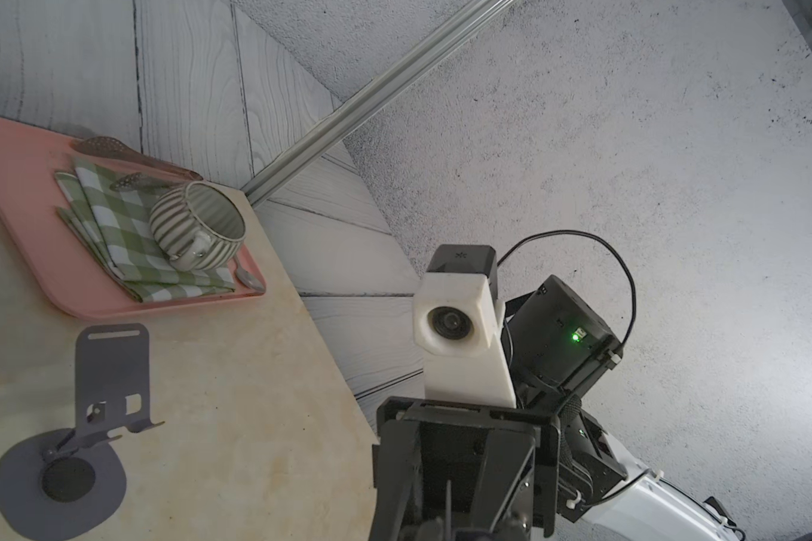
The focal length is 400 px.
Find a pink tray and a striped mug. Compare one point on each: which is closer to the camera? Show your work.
Pink tray: pixel (14, 154), depth ≈ 40.7 cm
Striped mug: pixel (197, 224), depth ≈ 48.3 cm
Depths: 40.7 < 48.3
Closer: pink tray
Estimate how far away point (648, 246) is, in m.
0.674
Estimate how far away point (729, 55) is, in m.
0.624
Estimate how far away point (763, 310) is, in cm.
64.5
